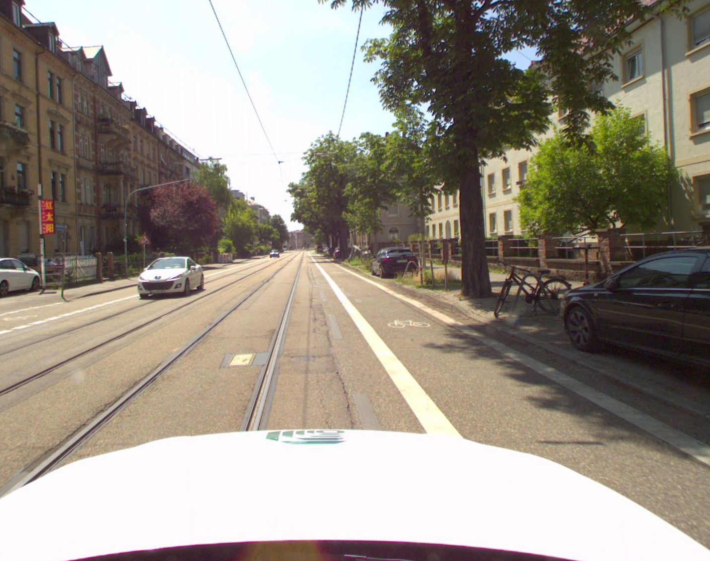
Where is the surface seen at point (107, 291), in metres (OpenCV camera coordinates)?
(-10.19, 0.46, 18.76)

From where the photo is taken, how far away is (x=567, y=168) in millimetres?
20270

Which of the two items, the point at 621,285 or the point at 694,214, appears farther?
the point at 694,214

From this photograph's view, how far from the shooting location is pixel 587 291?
264 inches

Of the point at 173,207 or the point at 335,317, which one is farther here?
the point at 173,207

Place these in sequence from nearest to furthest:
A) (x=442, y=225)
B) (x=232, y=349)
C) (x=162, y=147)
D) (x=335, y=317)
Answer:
1. (x=232, y=349)
2. (x=335, y=317)
3. (x=442, y=225)
4. (x=162, y=147)

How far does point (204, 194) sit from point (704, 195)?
1514 inches

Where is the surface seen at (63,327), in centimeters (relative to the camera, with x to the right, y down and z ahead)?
(-601, 96, 935)

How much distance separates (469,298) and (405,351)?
543cm

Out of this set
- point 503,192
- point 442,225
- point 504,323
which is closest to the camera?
point 504,323

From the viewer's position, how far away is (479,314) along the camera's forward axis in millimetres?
10115

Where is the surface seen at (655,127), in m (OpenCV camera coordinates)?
(12.03, -6.20, 20.91)

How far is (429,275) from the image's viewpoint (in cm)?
1827

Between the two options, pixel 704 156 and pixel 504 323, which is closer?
pixel 504 323

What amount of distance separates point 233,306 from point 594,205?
56.2 feet

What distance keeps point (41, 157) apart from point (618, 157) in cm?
3264

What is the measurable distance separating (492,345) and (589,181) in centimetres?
1438

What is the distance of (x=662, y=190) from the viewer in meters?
20.2

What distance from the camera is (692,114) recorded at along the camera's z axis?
1907 centimetres

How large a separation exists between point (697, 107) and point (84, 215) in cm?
3814

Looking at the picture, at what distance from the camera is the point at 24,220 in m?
28.2

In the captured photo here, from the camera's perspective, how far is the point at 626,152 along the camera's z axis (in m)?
19.8

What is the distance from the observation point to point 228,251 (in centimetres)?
6446
